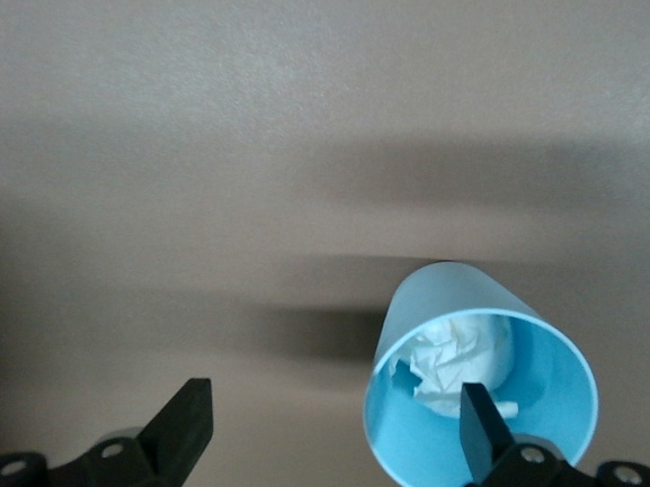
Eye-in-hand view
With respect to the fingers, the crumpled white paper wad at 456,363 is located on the right.
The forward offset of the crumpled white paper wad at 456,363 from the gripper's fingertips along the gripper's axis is 0.8 inches.
